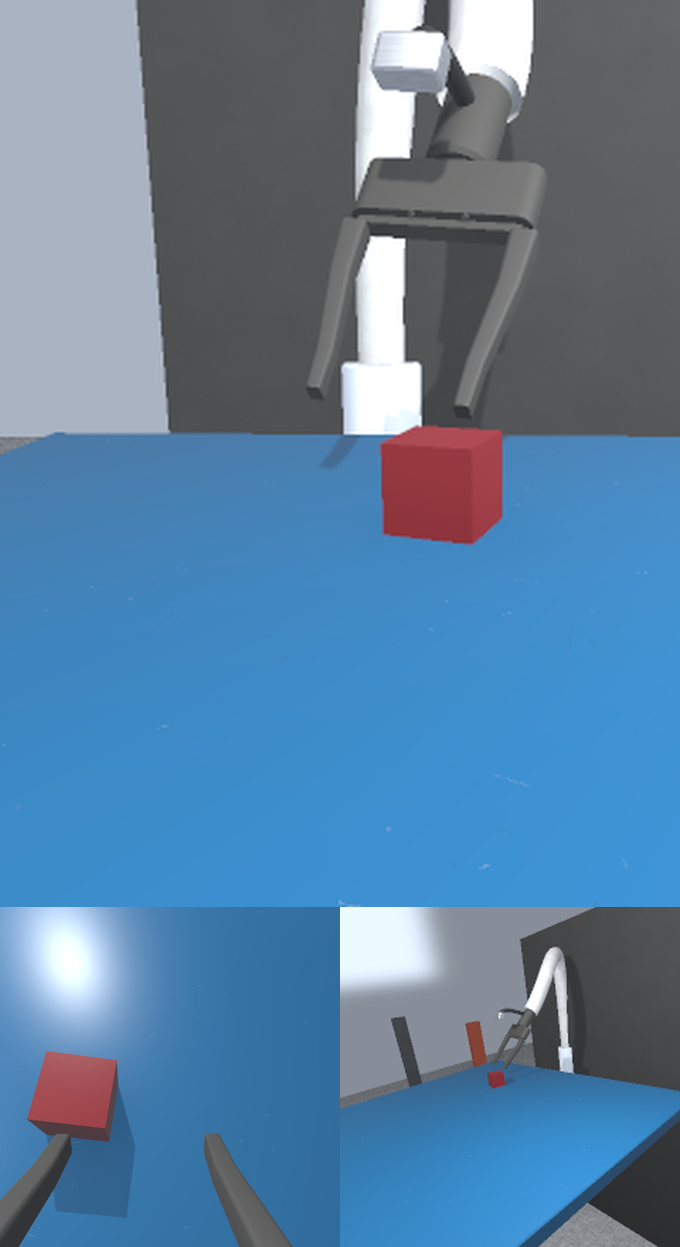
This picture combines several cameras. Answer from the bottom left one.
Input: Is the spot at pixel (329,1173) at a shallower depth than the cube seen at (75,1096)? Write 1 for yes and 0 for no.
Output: 0
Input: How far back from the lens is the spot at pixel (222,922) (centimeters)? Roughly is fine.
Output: 34 centimeters.
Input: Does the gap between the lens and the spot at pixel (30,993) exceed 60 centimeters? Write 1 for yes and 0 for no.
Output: 0
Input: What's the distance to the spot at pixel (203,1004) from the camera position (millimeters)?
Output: 286 millimeters.
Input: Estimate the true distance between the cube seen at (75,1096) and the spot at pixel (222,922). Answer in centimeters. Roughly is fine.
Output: 28 centimeters.
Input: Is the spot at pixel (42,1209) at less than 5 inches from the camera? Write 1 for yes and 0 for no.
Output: 0
